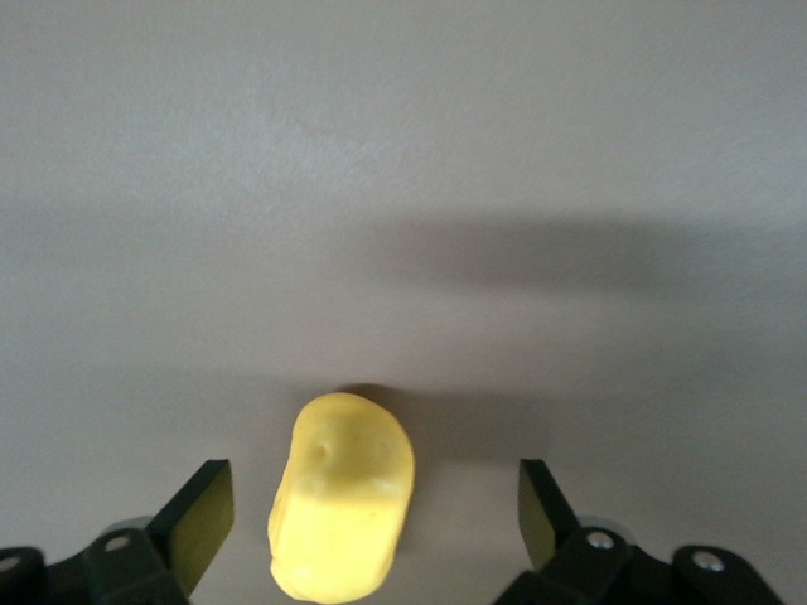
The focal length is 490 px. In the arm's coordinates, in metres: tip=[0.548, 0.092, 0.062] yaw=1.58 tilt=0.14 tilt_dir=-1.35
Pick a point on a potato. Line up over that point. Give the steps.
Potato: at (343, 495)
Going straight down, the gripper lands at: (389, 460)
Error right in the image ≈ -0.016 m
Error up in the image ≈ -0.010 m
Image right, in the arm's axes = (cos(yaw), sin(yaw)) = (cos(1.58), sin(1.58)) = (-0.009, 1.000)
Image up, in the arm's axes = (-sin(yaw), cos(yaw)) = (-1.000, -0.009)
Move = error right * image right + error up * image up = -0.016 * (-0.009, 1.000) + (-0.010) * (-1.000, -0.009) = (0.010, -0.016) m
Goal = tip + move = (0.548, 0.092) + (0.010, -0.016) = (0.558, 0.076) m
Distance to move = sqrt(0.010^2 + (-0.016)^2) = 0.019 m
Already lined up (within 0.02 m)? 0.019 < 0.02, so yes
